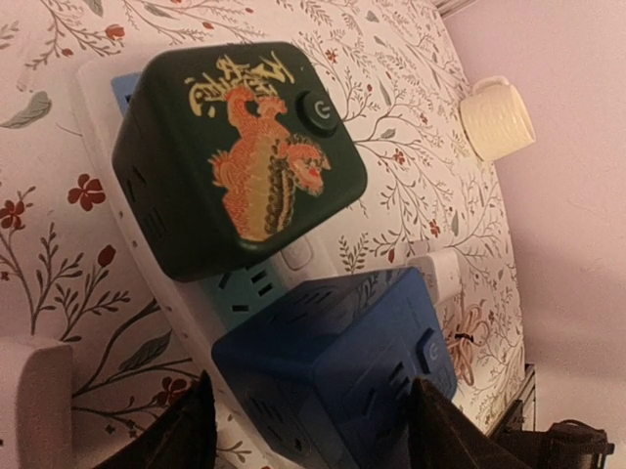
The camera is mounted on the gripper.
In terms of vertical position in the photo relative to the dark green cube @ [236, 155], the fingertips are further down.
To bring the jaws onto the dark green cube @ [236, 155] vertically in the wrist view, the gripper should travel 71 mm up.
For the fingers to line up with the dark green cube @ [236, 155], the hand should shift 17 mm left.
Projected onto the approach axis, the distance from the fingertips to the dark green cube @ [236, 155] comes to 9 mm.
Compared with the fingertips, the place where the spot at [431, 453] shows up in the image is lower.
